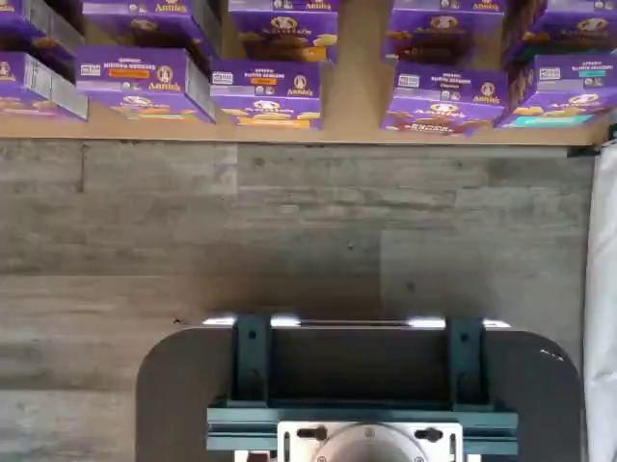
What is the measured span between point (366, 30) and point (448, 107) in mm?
251

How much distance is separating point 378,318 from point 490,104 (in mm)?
418

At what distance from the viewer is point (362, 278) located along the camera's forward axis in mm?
986

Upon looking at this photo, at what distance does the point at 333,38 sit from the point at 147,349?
594mm

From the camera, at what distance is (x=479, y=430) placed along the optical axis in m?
0.599

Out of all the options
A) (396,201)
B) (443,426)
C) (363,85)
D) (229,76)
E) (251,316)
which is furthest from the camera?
(396,201)

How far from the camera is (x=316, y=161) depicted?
988 millimetres

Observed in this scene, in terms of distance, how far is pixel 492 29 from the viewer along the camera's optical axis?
0.748m

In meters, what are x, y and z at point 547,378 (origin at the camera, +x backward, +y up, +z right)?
(-0.646, -0.152, 0.254)

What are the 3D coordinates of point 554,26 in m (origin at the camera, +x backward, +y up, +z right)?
(-0.752, 0.276, 0.306)

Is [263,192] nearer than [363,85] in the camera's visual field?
No

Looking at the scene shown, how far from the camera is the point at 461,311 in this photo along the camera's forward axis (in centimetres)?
98.2

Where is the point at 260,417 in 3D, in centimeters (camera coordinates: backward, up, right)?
(-60.1, -18.1, -5.8)

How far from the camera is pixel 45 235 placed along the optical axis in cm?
100.5

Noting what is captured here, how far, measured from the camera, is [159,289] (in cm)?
99.8

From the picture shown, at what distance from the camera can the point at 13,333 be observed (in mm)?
1010

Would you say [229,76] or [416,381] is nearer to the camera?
[416,381]

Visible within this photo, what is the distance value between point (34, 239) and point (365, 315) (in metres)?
0.584

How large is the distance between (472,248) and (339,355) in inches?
16.31

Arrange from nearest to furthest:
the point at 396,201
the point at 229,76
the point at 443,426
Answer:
the point at 443,426 → the point at 229,76 → the point at 396,201

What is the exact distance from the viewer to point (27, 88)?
750 mm

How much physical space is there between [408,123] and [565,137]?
0.262 meters

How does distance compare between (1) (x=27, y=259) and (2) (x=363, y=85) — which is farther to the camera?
(1) (x=27, y=259)
